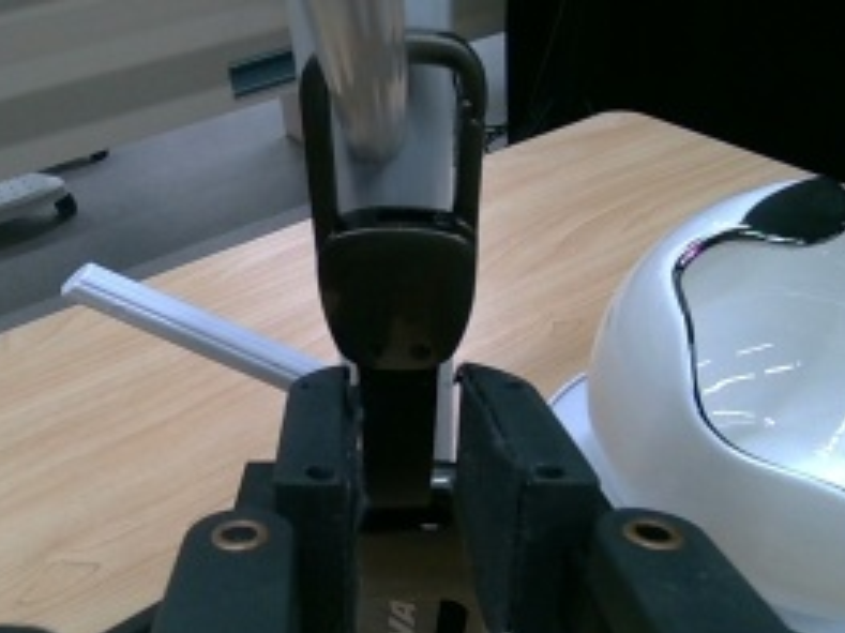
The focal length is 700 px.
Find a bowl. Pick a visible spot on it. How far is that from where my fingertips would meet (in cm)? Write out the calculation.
Where the fingertips would meet: pixel (394, 432), depth: about 11.4 cm
Bowl: pixel (801, 387), depth: about 25.1 cm
Ahead = object depth - fingertip depth = 25.1 - 11.4 = 13.7 cm
Right of the fingertips: about 16.0 cm
Down from the fingertips: about -0.7 cm
Total distance = sqrt(ahead^2 + right^2 + down^2) = sqrt(13.7^2 + 16.0^2 + (-0.7)^2) = 21.1 cm
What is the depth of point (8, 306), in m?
1.533
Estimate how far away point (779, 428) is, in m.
0.254
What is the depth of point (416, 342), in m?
0.090
